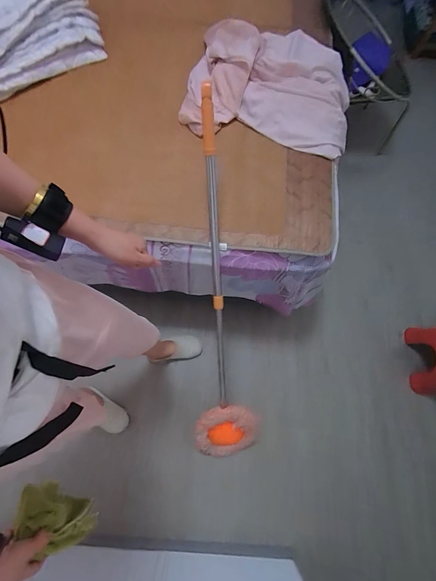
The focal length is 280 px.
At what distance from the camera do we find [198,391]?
123.5 centimetres

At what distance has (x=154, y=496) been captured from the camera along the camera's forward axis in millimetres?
1109

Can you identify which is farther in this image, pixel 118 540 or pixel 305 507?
pixel 305 507

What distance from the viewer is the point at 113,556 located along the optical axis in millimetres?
896

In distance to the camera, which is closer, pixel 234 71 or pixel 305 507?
pixel 234 71

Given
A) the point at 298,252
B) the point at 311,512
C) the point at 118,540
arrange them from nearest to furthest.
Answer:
the point at 298,252 → the point at 118,540 → the point at 311,512

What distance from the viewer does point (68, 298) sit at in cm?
46.5

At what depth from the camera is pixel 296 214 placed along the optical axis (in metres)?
0.81

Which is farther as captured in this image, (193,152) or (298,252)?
(193,152)

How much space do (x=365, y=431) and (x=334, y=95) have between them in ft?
4.21

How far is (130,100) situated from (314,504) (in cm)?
177.6

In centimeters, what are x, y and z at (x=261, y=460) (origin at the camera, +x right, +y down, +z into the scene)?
(18.9, 74.4, 123.2)

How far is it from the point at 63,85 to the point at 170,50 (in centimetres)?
44.5

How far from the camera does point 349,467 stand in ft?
3.85

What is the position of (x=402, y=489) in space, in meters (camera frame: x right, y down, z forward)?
(0.714, 0.766, 1.088)

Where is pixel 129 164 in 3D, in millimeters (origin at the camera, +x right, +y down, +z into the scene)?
(-298, -426, 953)

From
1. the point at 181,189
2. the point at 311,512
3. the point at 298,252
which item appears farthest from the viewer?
the point at 311,512

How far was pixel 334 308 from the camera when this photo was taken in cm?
139.5

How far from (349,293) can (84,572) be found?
144.1cm

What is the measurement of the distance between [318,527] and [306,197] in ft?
3.98

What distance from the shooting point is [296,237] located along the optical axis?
78.1 centimetres

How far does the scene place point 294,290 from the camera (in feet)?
2.95

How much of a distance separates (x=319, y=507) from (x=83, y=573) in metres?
0.85
